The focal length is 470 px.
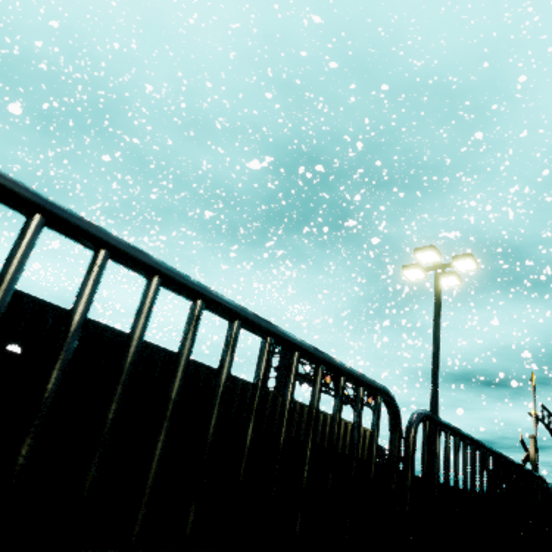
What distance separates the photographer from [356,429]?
46.6 inches

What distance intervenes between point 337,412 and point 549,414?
29235mm

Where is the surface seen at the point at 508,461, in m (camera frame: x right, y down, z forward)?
(1.12, 0.90, 2.09)

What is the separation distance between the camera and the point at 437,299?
14.3 meters

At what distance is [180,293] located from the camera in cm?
85

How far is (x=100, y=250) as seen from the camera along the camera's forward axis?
0.75m

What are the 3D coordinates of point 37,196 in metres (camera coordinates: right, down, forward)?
(-0.31, -0.10, 0.69)

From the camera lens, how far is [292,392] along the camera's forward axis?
3.33ft

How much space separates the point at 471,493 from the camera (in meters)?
1.73

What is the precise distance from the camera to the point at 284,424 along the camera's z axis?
98 cm

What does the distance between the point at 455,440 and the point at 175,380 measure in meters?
1.29

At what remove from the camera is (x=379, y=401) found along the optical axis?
4.22 ft

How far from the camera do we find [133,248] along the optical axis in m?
0.79

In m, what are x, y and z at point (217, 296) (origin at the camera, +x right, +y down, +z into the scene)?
(-0.10, 0.04, 0.90)

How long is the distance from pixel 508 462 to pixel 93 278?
84.3 inches
